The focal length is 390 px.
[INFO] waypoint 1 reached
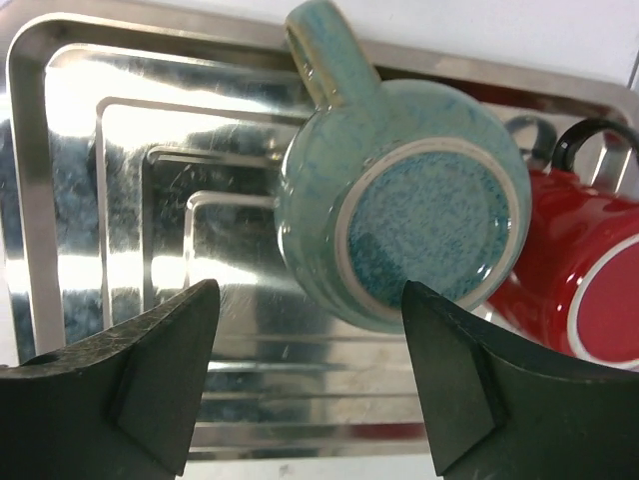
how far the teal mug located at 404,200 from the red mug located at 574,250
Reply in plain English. Measured in 3D, the distance from the teal mug located at 404,200 to the red mug located at 574,250 is 8.4 centimeters.
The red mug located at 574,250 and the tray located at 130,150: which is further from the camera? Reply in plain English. Between the red mug located at 574,250 and the tray located at 130,150, the one lying at greater depth is the tray.
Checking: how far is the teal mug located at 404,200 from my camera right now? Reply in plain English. Measured from the camera, the teal mug located at 404,200 is 13.8 centimeters away.
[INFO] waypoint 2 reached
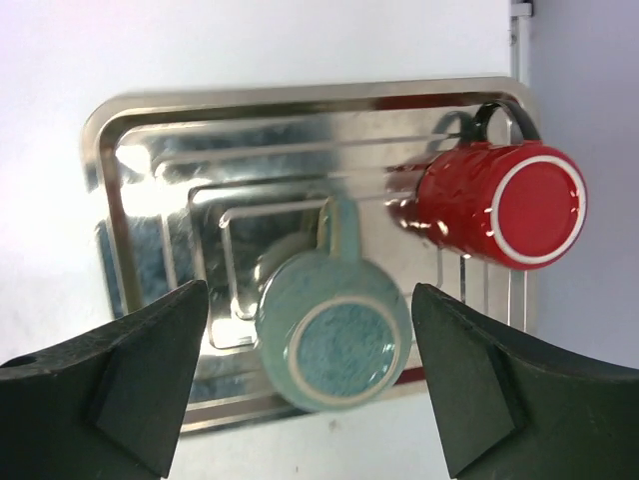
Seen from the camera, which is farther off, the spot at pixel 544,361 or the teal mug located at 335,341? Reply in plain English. Checking the spot at pixel 544,361 against the teal mug located at 335,341, the farther from the camera turns out to be the teal mug located at 335,341.
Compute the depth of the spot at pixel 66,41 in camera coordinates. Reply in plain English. Along the camera's viewing axis, the spot at pixel 66,41 is 25.5 centimeters out.
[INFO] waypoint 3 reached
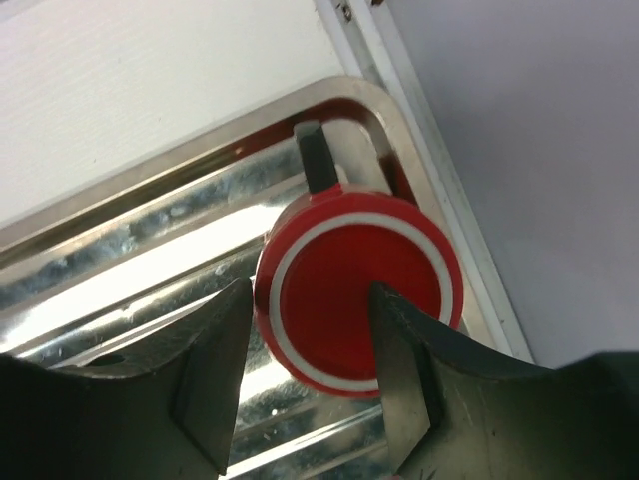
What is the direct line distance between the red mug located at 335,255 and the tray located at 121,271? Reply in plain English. From the red mug located at 335,255 to the tray located at 121,271 it is 14.7 centimeters.
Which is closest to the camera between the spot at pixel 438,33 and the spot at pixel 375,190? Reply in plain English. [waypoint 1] Looking at the spot at pixel 438,33 and the spot at pixel 375,190, what sits nearer the lens is the spot at pixel 375,190.
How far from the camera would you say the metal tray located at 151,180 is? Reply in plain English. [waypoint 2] The z-distance from the camera to the metal tray located at 151,180 is 27.9 centimeters.
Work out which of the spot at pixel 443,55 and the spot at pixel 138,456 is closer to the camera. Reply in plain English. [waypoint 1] Of the spot at pixel 138,456 and the spot at pixel 443,55, the one nearer the lens is the spot at pixel 138,456.
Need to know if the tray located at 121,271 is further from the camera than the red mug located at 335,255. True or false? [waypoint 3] True
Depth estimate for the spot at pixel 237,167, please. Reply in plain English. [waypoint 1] The depth of the spot at pixel 237,167 is 20.6 centimeters.
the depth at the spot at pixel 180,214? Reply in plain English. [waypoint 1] Relative to the camera, the spot at pixel 180,214 sits at a depth of 20.9 centimeters.
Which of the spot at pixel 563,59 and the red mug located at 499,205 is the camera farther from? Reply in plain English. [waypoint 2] Of the spot at pixel 563,59 and the red mug located at 499,205, the one with the larger depth is the spot at pixel 563,59.
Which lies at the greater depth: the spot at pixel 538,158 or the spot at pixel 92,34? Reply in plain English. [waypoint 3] From the camera's viewpoint, the farther of the spot at pixel 538,158 and the spot at pixel 92,34 is the spot at pixel 92,34.
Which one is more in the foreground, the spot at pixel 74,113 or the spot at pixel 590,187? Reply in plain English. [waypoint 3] Between the spot at pixel 74,113 and the spot at pixel 590,187, the one that comes first in depth is the spot at pixel 590,187.
